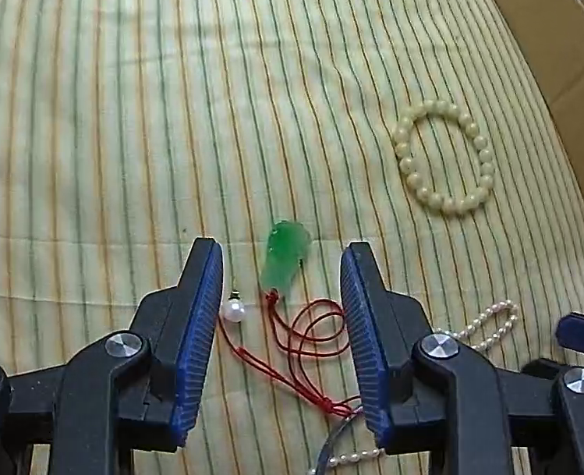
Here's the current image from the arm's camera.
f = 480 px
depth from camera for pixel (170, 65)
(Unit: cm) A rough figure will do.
19 cm
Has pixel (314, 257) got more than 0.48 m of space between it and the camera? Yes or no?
no
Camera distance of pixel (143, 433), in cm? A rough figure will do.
7 cm
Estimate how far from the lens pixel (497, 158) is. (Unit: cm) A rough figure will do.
24 cm
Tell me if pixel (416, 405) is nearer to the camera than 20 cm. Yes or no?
yes
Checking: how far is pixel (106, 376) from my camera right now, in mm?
74 mm
